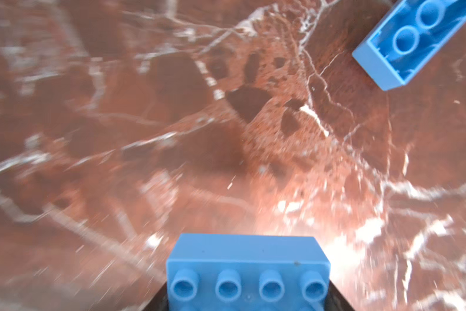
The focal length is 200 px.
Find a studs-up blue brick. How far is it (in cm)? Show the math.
Location: (244, 282)
Endpoints: (167, 286), (328, 286)
Size in pixels = 328 - 167 = 161 px
Actual size ≈ 6.1 cm
Depth = focal length · actual size / size in pixels = 200 · 6.1 / 161 = 7.6 cm
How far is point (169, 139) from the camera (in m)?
0.147
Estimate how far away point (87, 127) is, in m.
0.148
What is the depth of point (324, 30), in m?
0.129
